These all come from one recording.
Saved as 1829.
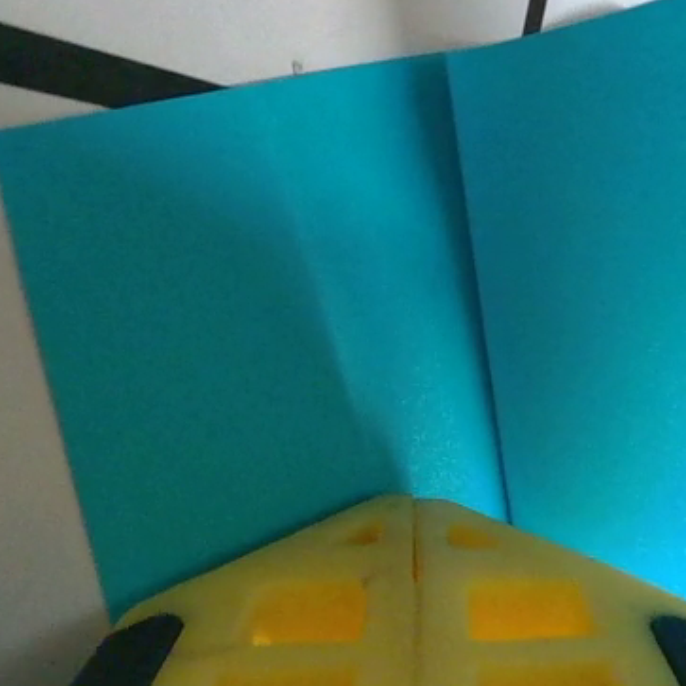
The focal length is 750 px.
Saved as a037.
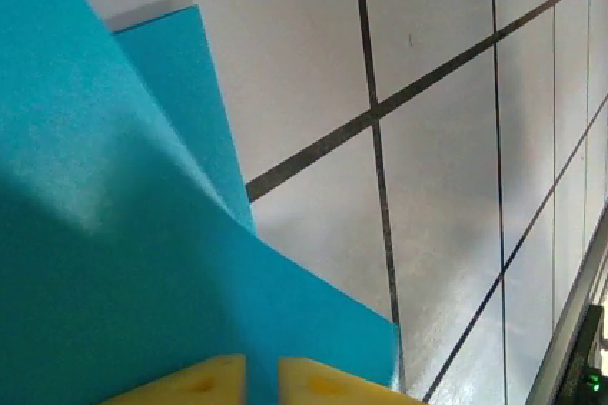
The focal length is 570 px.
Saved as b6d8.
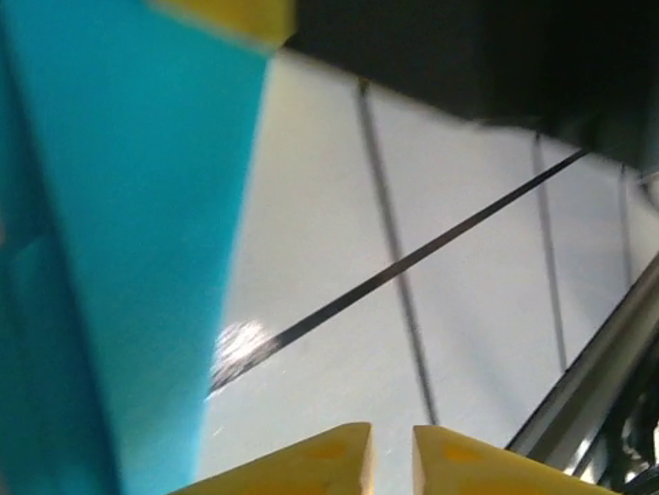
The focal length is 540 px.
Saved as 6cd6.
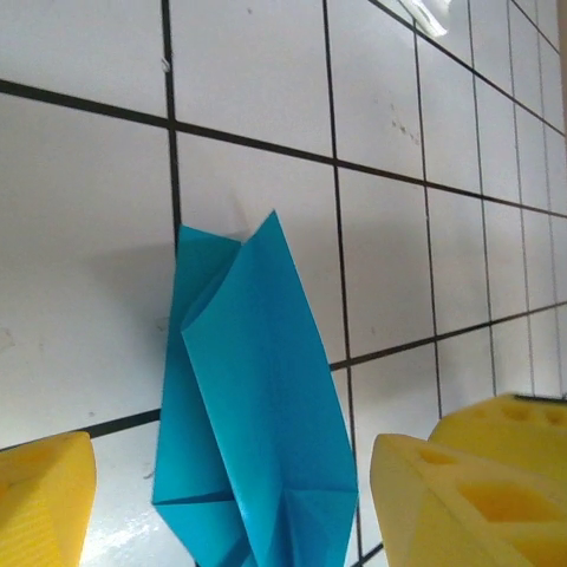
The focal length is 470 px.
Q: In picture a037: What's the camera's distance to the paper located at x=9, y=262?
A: About 2.6 in.
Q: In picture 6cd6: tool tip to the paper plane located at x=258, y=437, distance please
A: About 2.6 in.
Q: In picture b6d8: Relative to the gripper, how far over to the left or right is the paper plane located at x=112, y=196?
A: Left by 2.1 in.
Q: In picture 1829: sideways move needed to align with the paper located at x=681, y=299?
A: Right by 1.2 in.
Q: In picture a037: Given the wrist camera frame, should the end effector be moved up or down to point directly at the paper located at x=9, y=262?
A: Up.
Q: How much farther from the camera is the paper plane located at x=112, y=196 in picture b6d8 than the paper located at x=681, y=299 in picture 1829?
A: 1.0 in.
